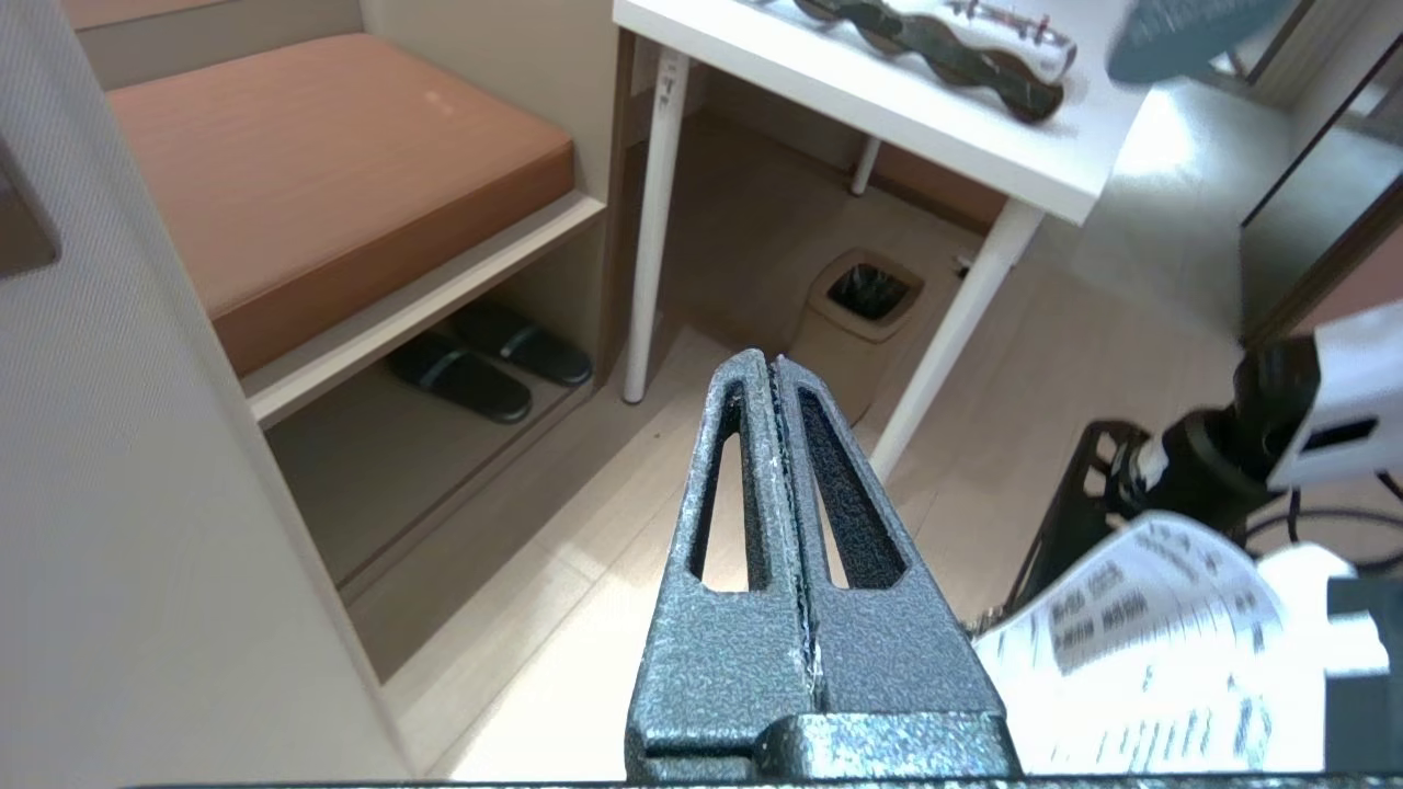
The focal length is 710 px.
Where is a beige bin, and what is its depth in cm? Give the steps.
Position in the image: (864, 292)
Edges: (804, 311), (891, 350)
Size in pixels = sqrt((891 - 804)^2 + (350 - 311)^2) = 95 px
True size ≈ 16.2 cm
Distance = focal length * true size / size in pixels = 710 * 16.2 / 95 = 121.1 cm
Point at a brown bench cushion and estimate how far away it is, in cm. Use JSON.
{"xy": [338, 166], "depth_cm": 83.6}
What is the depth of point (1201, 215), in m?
2.281
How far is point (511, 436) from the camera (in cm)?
117.8
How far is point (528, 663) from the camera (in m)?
1.005
